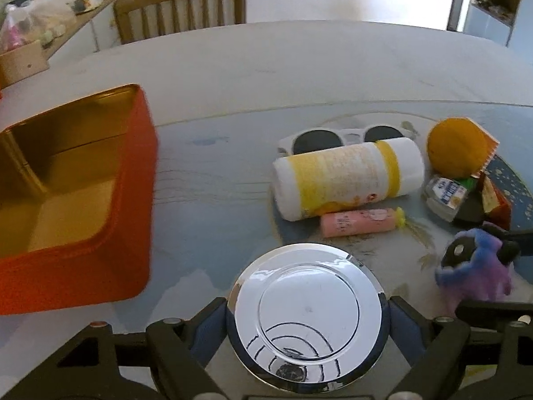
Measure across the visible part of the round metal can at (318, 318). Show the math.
Actual size ~ 6.7 cm
Opposite edges: (227, 318), (388, 318)
Size in pixels = 388 - 227 = 161 px
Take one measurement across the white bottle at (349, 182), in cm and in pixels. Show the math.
Actual size ~ 4.3 cm
Opposite edges: (342, 146), (354, 208)
Size in pixels = sqrt((354 - 342)**2 + (208 - 146)**2) = 63 px
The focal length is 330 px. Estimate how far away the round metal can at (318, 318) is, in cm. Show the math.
Distance = focal length * actual size / size in pixels = 330 * 6.7 / 161 = 13.7 cm
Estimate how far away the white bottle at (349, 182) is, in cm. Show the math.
Distance = focal length * actual size / size in pixels = 330 * 4.3 / 63 = 22.5 cm
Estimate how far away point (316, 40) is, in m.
0.461
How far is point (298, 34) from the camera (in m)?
0.475
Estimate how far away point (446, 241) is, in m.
0.236
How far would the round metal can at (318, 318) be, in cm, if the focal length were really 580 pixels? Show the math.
Distance = focal length * actual size / size in pixels = 580 * 6.7 / 161 = 24.1 cm
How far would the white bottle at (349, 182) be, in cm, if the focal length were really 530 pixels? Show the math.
Distance = focal length * actual size / size in pixels = 530 * 4.3 / 63 = 36.2 cm
